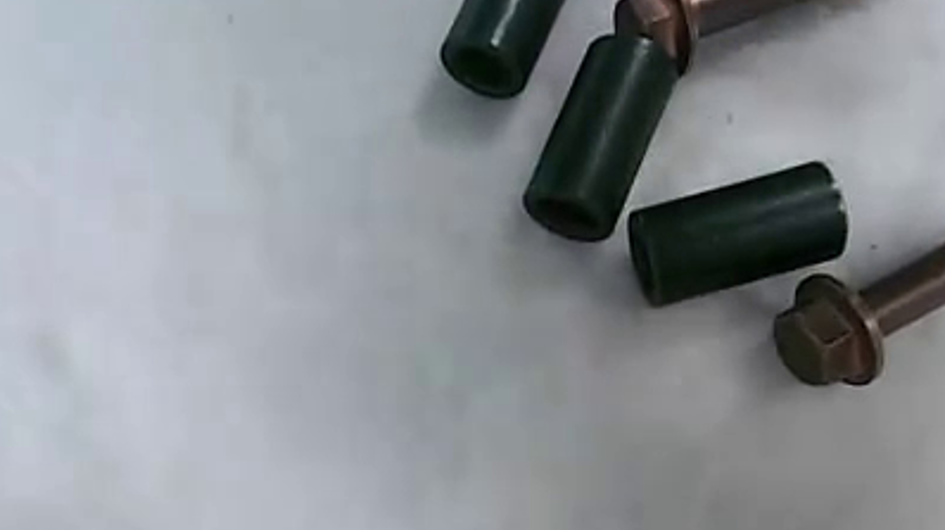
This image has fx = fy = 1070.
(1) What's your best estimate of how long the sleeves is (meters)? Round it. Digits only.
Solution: 0.04
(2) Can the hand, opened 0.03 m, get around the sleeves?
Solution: Yes.
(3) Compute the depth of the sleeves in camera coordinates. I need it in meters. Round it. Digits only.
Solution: 0.18
